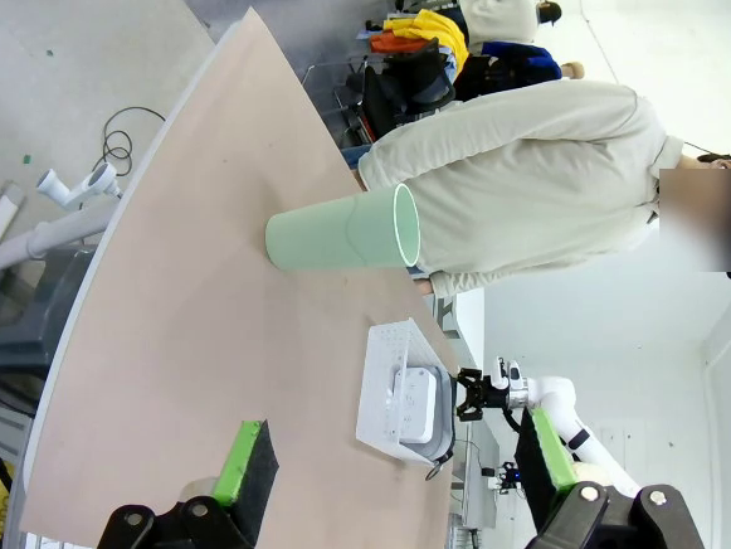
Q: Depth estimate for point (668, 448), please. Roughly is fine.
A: 104 inches
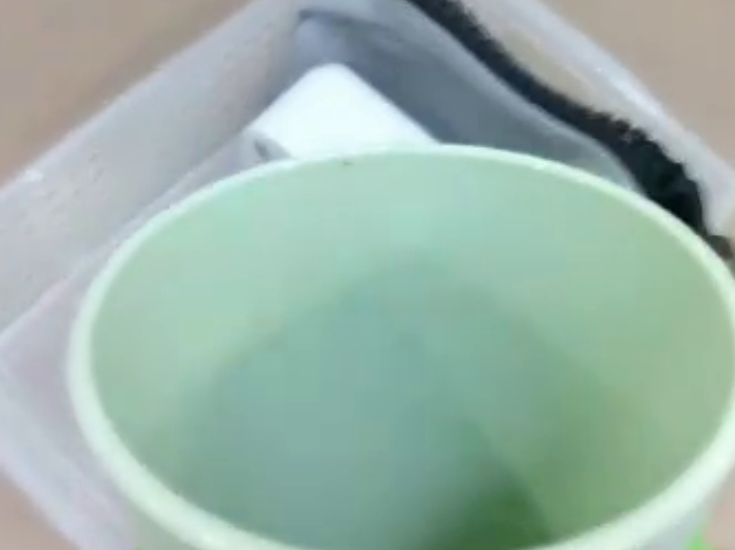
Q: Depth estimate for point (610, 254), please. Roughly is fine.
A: 5 inches
